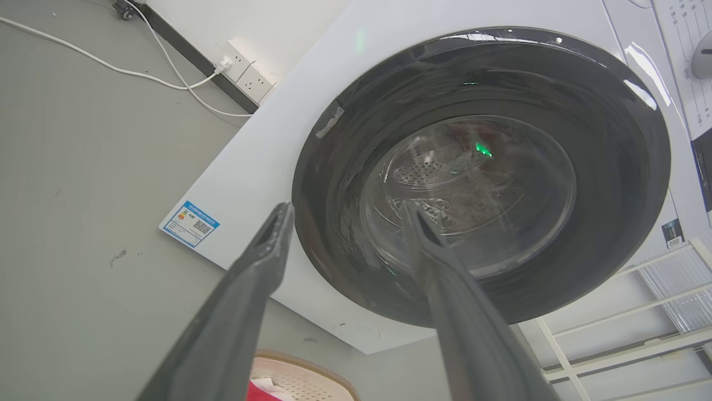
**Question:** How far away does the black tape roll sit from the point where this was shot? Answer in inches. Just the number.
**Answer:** Not found.

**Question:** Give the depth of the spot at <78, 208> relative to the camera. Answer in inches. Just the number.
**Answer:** 18.7

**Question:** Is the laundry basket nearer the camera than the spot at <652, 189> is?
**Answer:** No.

